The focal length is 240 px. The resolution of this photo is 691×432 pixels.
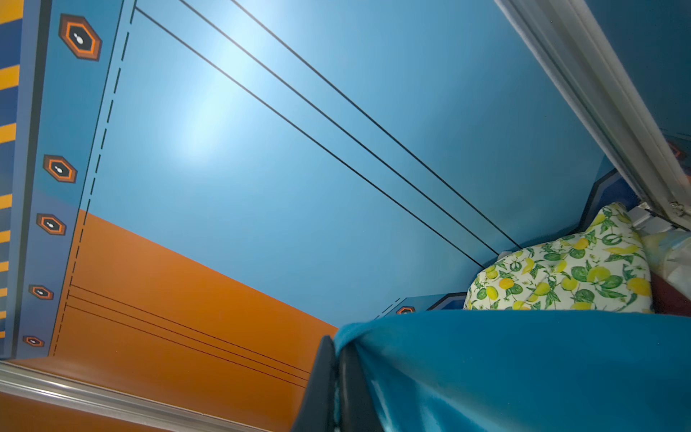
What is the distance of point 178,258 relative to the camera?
0.47 m

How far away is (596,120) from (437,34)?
25.4 centimetres

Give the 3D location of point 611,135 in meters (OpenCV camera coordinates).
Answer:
(0.387, -0.097, 0.341)

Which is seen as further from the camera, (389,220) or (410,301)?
(410,301)

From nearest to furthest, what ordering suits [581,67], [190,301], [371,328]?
[371,328] < [581,67] < [190,301]

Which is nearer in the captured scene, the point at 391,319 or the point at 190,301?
the point at 391,319

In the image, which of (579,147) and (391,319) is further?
(579,147)

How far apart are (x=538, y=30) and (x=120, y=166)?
0.59 m

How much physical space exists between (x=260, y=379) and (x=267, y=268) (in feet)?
1.36

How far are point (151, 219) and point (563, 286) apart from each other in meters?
0.67

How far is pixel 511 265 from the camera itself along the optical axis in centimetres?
43.1

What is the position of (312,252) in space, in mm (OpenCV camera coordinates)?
(-47, 78, 466)

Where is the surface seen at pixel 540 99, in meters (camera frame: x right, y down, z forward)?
(0.282, -0.142, 0.336)

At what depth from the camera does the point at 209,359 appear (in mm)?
641

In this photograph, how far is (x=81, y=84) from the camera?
1.041 ft

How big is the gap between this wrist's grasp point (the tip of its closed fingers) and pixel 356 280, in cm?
42.3

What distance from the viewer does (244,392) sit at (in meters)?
0.73

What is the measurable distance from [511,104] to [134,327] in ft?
2.81

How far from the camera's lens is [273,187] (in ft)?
1.30

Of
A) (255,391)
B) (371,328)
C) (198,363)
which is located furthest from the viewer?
(255,391)

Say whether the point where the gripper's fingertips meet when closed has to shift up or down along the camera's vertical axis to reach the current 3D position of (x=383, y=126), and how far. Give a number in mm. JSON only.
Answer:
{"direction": "up", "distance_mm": 162}

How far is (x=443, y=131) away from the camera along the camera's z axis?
0.36 m

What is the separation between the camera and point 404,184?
397 mm

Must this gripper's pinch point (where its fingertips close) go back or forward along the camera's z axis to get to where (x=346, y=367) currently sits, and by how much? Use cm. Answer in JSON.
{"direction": "back", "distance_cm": 2.0}

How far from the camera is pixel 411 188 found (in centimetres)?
40.2

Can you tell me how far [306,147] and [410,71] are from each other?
6.69 inches

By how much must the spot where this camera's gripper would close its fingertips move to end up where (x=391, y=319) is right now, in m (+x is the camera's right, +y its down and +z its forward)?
(0.023, -0.009, 0.003)
